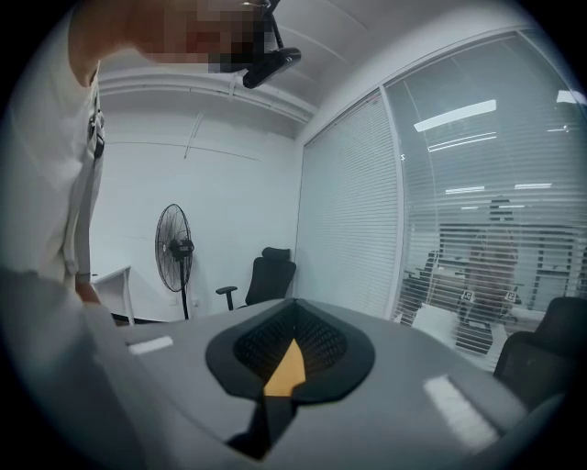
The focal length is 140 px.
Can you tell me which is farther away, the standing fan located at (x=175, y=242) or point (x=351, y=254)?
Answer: The standing fan located at (x=175, y=242) is farther.
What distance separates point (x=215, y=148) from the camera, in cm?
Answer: Approximately 136.3 cm.
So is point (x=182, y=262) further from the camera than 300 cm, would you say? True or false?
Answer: False.
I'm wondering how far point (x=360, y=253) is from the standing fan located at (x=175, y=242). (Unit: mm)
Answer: 1483 mm or so.
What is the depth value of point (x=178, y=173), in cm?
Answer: It's about 120.8 cm away.
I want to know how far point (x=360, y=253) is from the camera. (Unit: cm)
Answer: Around 81.1 cm.
